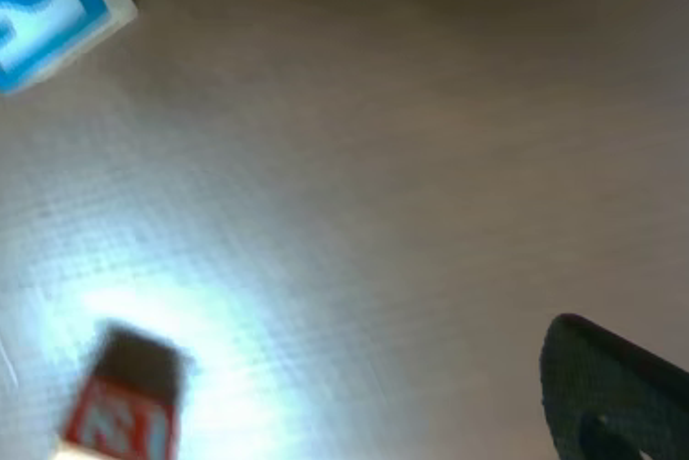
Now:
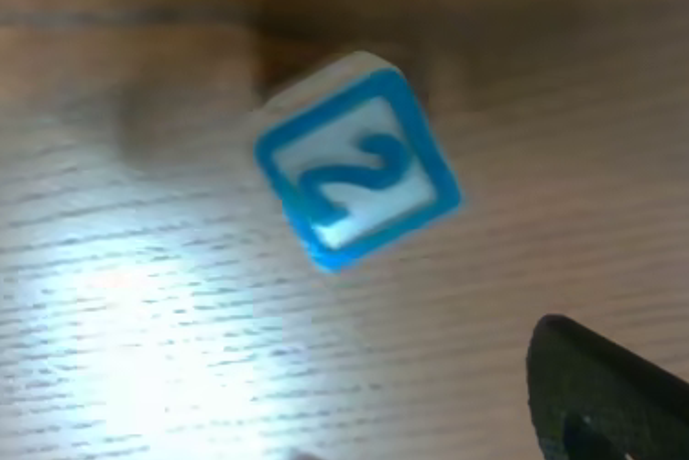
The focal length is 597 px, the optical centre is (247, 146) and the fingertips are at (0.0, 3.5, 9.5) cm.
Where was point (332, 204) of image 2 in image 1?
out of view
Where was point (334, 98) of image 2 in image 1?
out of view
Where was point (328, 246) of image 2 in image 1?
[3, 70]
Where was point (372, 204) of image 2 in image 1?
[32, 24]
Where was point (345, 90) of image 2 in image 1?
out of view
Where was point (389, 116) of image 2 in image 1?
out of view
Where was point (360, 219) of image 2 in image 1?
[23, 39]
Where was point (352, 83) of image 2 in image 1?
out of view
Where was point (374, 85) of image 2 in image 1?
out of view
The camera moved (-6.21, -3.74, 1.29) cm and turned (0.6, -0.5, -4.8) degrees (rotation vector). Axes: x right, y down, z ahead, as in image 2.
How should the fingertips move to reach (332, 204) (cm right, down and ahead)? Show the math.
In image 1: out of view, so can't triangulate
Estimated depth: about 10.6 cm
Right of the camera = (x - centre x) * depth / focal length = (332 - 247) * 10.6 / 597 = 1.5 cm
Down from the camera = (y - centre y) * depth / focal length = (204 - 146) * 10.6 / 597 = 1.0 cm
From the fingertips = (right, down, depth) - fingertips = (1.5, 1.0, 10.6) - (0.0, 3.5, 9.5) = (1.5, -2.5, 1.1) cm
Between the fingers? no
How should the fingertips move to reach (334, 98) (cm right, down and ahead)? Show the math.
In image 1: out of view, so can't triangulate
Estimated depth: about 10.2 cm
Right of the camera = (x - centre x) * depth / focal length = (334 - 247) * 10.2 / 597 = 1.5 cm
Down from the camera = (y - centre y) * depth / focal length = (98 - 146) * 10.2 / 597 = -0.8 cm
From the fingertips = (right, down, depth) - fingertips = (1.5, -0.8, 10.2) - (0.0, 3.5, 9.5) = (1.5, -4.3, 0.7) cm
Between the fingers? no
